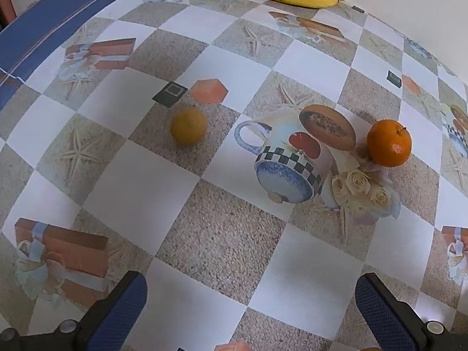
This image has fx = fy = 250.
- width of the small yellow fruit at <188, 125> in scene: 2.6 centimetres
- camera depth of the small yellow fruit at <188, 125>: 15.9 centimetres
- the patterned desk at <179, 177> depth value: 16.9 centimetres
